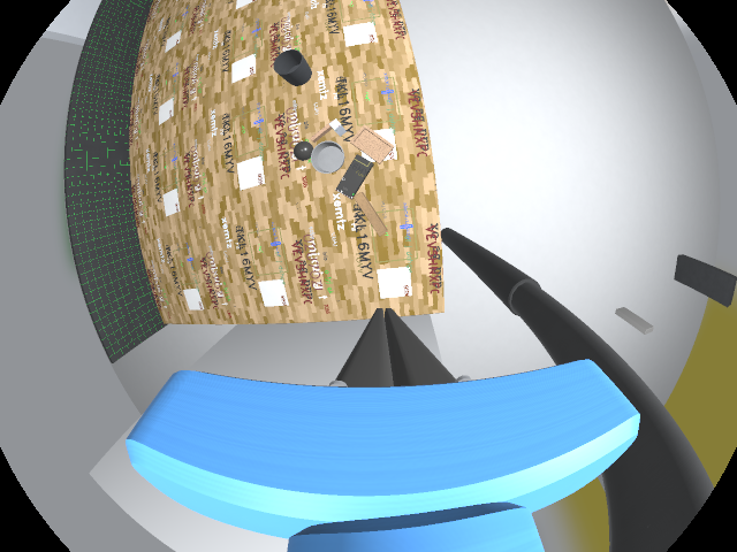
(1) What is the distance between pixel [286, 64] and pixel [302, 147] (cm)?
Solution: 20.6
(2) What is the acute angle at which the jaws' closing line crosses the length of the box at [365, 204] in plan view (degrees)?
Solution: 56
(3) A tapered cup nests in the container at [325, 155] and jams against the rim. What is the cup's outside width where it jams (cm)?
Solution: 6.0
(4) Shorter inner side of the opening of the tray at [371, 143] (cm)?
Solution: 3.4
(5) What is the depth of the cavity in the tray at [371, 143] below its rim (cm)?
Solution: 0.8
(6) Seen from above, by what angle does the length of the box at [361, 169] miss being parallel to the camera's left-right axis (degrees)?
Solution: 58
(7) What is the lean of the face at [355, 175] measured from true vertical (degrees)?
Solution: 89
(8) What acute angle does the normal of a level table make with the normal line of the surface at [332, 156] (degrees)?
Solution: 0
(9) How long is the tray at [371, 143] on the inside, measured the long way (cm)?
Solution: 6.1
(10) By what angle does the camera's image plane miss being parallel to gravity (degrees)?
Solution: 72
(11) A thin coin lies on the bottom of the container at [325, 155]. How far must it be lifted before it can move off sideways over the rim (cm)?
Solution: 2.4
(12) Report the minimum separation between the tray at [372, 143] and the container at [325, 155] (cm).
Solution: 2.0
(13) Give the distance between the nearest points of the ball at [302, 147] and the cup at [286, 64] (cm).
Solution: 13.8
